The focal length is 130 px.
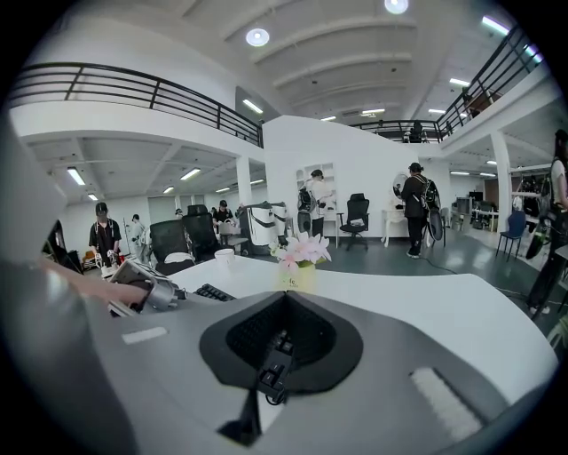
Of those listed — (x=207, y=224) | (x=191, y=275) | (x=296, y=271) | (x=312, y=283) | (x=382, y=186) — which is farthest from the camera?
(x=382, y=186)

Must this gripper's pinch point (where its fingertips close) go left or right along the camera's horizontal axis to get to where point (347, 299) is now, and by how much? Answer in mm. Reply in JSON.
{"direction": "right", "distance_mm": 157}

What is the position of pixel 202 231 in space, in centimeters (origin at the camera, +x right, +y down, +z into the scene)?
(-121.0, 8.9, 174.0)

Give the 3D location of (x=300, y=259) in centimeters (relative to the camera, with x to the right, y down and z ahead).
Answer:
(3.0, 7.5, 29.4)

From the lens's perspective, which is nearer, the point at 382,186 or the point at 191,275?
the point at 191,275

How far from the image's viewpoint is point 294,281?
0.363 metres

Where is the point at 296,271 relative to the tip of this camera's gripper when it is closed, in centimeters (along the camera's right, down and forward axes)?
(2.9, 5.1, 18.7)

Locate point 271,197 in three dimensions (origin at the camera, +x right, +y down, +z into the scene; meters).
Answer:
(-0.424, -0.735, 3.509)

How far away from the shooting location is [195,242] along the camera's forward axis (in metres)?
1.617

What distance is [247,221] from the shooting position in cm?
245.0

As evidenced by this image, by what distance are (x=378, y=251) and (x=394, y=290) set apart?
229.8 centimetres

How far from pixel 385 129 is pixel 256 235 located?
476.5 cm

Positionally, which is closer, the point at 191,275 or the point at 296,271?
the point at 296,271

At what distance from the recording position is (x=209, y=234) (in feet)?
5.937

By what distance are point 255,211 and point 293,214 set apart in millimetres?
1146

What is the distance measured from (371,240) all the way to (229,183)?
5336mm

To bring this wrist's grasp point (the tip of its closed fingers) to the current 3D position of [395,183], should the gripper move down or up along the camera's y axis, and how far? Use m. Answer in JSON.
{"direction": "up", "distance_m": 0.900}

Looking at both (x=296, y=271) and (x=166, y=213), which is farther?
(x=166, y=213)

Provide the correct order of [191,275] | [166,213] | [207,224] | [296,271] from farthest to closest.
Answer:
[166,213] → [207,224] → [191,275] → [296,271]

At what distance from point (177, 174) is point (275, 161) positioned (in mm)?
3108

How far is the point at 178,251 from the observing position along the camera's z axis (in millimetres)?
1462

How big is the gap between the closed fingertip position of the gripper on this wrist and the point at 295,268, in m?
0.192

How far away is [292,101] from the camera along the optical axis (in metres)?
4.441

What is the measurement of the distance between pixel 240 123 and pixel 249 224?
9.346ft

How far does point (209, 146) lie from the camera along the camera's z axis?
208.2 centimetres

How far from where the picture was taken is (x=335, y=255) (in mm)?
2203

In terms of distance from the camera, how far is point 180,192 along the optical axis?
4.443m
